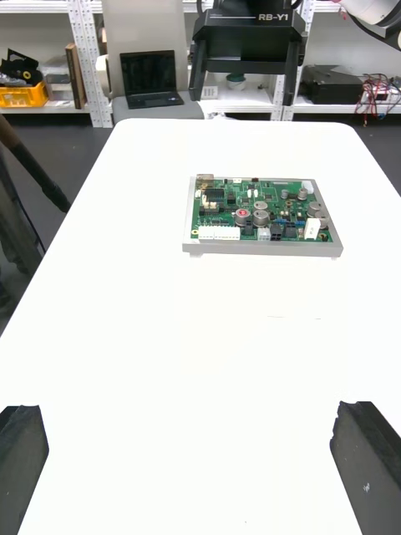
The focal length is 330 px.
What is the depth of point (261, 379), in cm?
43.8
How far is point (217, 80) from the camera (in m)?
2.673
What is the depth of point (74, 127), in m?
2.555
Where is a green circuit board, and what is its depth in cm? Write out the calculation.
Position in the image: (212, 201)
Endpoints: (193, 207), (307, 210)
Size in the image = √((307 − 193)² + (210 − 207)²) = 114 px
Real size ≈ 15.5 cm
Depth = focal length × real size / size in the image = 330 × 15.5 / 114 = 44.9 cm
